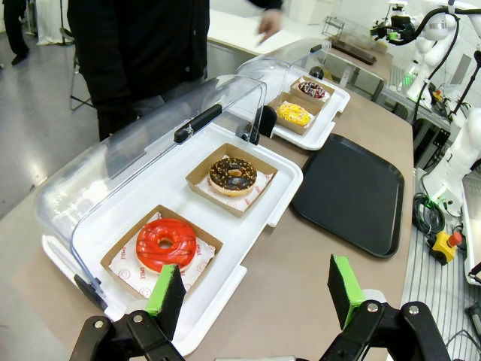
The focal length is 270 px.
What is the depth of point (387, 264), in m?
0.488
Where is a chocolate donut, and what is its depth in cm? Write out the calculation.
Location: (233, 176)
Edge pixels: (209, 177), (256, 177)
Apparent size = 256 - 209 = 47 px
True size ~ 9.3 cm
Depth = focal length * true size / apparent size = 270 * 9.3 / 47 = 53.4 cm
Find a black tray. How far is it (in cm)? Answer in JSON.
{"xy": [349, 193], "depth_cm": 59.9}
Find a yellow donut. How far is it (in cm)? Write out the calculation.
Location: (291, 112)
Edge pixels: (278, 108), (309, 118)
Apparent size = sqrt((309 - 278)**2 + (118 - 108)**2) = 33 px
True size ~ 9.2 cm
Depth = focal length * true size / apparent size = 270 * 9.2 / 33 = 75.3 cm
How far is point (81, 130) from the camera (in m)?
1.693
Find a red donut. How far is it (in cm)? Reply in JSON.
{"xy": [176, 235], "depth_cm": 40.0}
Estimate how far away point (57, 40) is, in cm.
264.8
